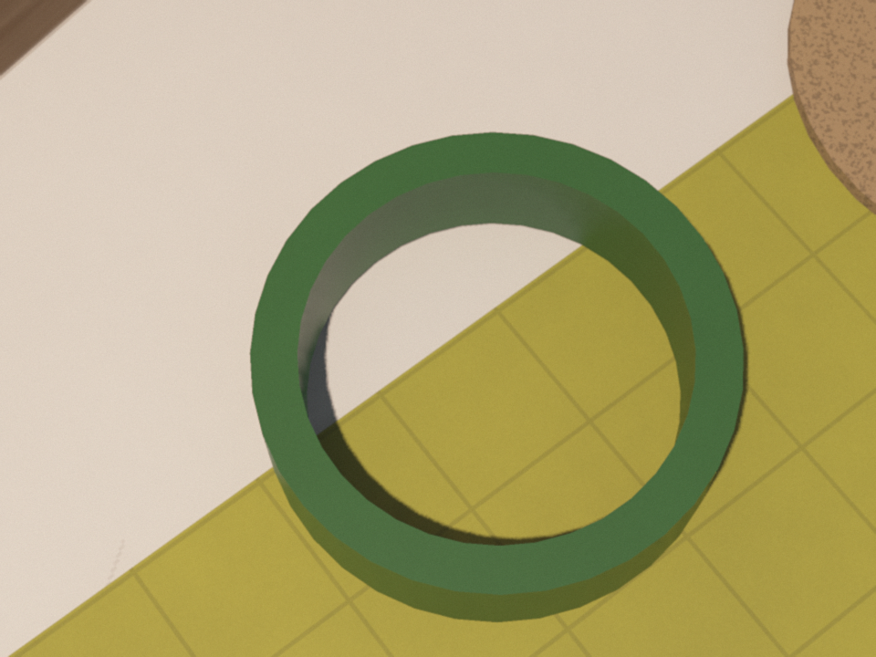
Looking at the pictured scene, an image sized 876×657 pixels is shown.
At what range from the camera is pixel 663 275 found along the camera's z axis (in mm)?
344

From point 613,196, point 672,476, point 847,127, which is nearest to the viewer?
point 672,476

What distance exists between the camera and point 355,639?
336mm

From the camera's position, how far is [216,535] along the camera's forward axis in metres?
0.34

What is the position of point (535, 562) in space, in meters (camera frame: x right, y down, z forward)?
(0.018, 0.043, 0.317)

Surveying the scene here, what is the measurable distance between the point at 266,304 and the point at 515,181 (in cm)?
5.6

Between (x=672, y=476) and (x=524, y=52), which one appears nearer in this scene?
(x=672, y=476)

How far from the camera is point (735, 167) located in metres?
0.37

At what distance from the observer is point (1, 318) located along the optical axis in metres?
0.36

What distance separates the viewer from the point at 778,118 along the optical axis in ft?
1.24

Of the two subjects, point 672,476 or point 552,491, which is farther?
point 552,491

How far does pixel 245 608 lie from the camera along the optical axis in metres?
0.34

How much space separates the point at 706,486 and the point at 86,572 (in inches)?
4.81

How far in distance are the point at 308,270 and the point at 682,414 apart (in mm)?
80

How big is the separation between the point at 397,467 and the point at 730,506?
6.7 cm

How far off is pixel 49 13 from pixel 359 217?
45.6 centimetres

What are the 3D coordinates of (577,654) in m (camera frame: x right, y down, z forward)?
(0.027, 0.063, 0.335)

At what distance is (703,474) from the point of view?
0.32 meters

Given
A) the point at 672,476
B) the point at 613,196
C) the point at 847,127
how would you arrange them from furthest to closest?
the point at 847,127
the point at 613,196
the point at 672,476

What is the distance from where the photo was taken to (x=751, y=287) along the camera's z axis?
363 mm

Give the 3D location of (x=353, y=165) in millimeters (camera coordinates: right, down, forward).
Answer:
(-18, -35, 375)
